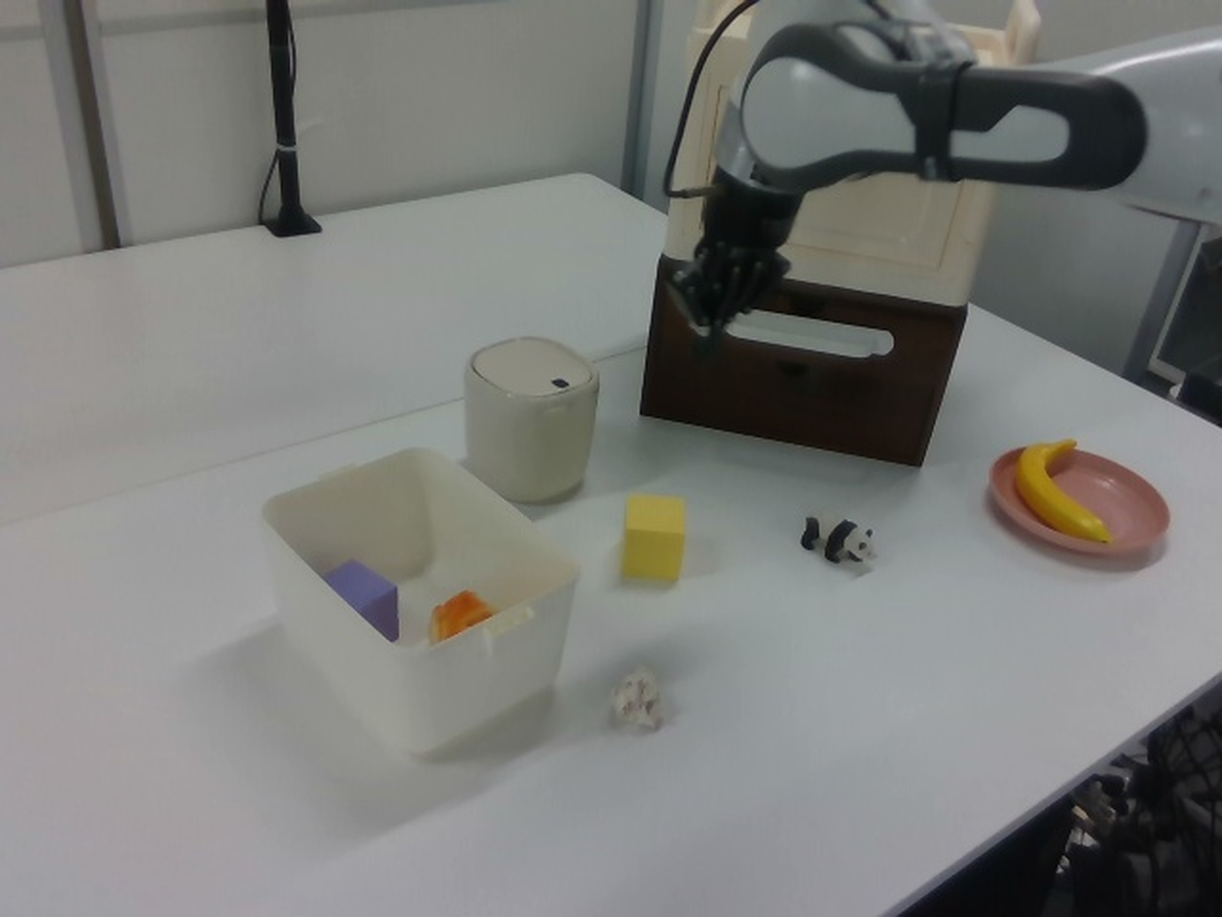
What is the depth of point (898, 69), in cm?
69.4
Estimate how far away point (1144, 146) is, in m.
0.622
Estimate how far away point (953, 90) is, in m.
0.666
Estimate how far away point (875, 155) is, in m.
0.708
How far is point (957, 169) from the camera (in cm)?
67.9
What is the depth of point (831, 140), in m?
0.718
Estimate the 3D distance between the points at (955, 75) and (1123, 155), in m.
0.105
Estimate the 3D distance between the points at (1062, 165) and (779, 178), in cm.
18.9
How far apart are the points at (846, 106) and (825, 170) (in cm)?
4.4
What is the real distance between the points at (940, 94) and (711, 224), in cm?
28.0
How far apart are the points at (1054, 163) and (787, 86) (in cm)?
17.1
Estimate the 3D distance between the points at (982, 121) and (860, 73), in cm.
8.4
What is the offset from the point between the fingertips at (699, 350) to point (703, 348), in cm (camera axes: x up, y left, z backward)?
0.0, -0.2, 1.9
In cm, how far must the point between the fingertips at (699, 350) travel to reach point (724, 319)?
4.1
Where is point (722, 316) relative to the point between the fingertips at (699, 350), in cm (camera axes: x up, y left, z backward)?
2.7, -1.8, 2.8
